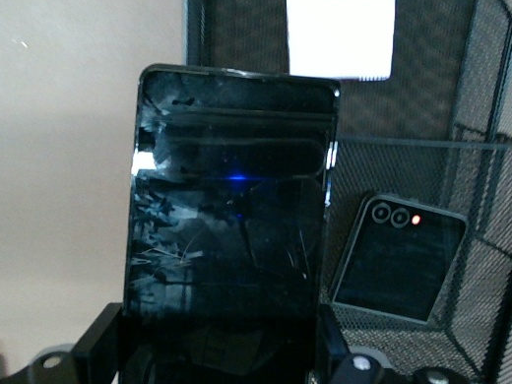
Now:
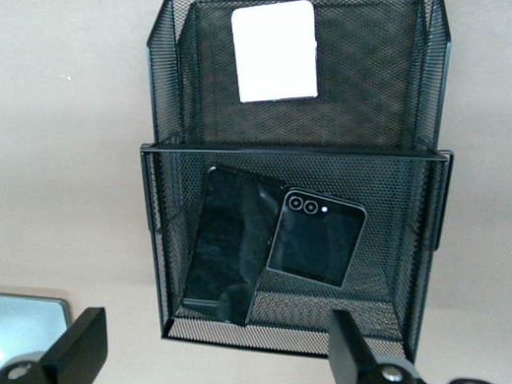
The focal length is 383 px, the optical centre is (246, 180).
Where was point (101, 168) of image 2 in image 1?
[64, 171]
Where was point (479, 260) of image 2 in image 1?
out of view
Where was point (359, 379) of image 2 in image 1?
on the gripper
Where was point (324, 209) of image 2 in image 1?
[415, 220]
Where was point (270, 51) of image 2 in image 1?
[338, 13]
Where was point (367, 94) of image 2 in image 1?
[414, 85]
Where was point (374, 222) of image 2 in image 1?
hidden
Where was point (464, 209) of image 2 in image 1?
hidden
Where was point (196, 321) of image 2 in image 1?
hidden
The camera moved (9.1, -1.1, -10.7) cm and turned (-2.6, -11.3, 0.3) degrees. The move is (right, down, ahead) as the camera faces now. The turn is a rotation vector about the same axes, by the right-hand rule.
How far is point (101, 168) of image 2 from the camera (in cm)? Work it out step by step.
Match in image 1: (64, 171)
Lens distortion: small
With the camera's turn undone = (64, 171) rotated by (2.6, 11.3, -0.3) degrees = (149, 155)
Shift in x = 149 - 101 = 48 px
Pixels from centre = 149 - 246 = -97 px
Depth = (focal length * move right - pixels from centre * move ahead) / shift = (383 * 9.1 - (-97) * (-10.7)) / 48 = (3485.3 - 1037.9) / 48 = 2447.4 / 48 = 51.0 cm
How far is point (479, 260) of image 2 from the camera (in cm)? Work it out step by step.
Match in image 1: out of view, so can't triangulate
Depth by eye ≈ 46.0 cm
